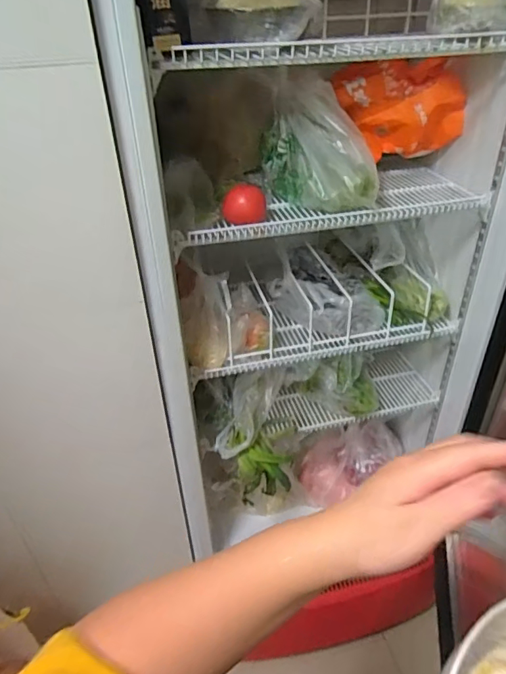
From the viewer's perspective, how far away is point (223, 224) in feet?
2.553

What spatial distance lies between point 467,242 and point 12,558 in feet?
3.807

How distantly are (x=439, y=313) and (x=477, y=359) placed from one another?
0.379 ft

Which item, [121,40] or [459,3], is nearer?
[121,40]

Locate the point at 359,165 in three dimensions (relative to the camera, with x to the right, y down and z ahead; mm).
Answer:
(165, -264, 746)

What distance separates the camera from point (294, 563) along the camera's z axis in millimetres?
317

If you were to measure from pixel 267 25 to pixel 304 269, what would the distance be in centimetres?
53.9

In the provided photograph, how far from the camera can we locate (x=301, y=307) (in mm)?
1009

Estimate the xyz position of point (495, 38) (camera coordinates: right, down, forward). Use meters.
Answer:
(0.351, -0.431, 0.700)

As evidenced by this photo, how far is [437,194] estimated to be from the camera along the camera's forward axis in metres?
0.883

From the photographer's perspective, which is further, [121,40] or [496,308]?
[496,308]

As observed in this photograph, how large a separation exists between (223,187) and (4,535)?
0.846 metres

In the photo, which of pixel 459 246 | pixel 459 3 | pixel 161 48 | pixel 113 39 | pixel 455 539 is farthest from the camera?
pixel 455 539

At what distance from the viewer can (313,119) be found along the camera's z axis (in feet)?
2.537

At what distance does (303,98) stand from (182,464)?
0.676 m

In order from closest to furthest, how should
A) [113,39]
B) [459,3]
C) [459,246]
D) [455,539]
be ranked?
[113,39], [459,3], [459,246], [455,539]

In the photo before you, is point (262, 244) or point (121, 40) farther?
point (262, 244)

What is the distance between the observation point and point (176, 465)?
0.911 m

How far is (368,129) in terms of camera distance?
34.91 inches

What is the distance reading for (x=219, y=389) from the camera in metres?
0.983

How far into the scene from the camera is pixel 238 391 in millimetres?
1008

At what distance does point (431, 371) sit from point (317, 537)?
902mm

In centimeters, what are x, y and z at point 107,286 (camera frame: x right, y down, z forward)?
(-27.1, -9.3, 90.1)
